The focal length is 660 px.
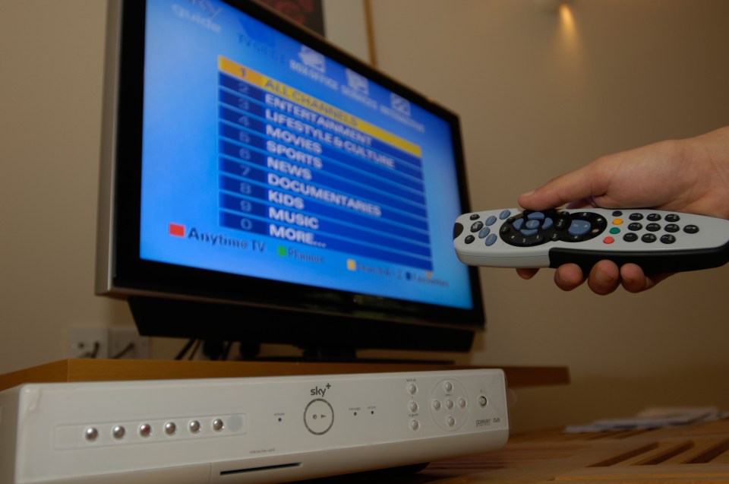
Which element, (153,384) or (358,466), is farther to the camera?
(358,466)

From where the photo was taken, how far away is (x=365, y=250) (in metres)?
0.97

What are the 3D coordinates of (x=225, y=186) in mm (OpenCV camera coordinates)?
(-168, -67, 796)

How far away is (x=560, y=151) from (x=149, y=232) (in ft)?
4.07

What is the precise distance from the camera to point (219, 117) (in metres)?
0.82

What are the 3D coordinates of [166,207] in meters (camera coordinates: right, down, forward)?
(-0.22, -0.04, 0.72)

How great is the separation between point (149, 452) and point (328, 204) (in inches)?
22.6

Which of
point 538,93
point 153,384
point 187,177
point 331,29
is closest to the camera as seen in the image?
point 153,384

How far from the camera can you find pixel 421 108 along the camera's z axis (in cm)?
123

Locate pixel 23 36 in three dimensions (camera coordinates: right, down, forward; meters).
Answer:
(-0.53, -0.32, 1.02)

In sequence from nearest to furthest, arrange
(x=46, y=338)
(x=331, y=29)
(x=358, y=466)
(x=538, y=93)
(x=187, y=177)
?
1. (x=358, y=466)
2. (x=187, y=177)
3. (x=46, y=338)
4. (x=331, y=29)
5. (x=538, y=93)

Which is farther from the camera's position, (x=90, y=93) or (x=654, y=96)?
(x=654, y=96)

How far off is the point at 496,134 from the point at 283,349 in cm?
78

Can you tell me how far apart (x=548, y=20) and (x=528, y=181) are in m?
0.49

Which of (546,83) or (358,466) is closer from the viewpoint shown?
(358,466)

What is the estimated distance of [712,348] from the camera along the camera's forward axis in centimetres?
163

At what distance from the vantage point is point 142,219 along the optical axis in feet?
2.28

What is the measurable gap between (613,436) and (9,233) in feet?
3.03

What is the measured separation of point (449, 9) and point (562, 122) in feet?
1.35

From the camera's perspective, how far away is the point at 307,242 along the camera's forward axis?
876mm

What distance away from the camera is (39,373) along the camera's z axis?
480 millimetres

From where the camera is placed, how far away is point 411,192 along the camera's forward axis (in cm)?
112

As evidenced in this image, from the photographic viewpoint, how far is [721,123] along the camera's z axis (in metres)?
1.79
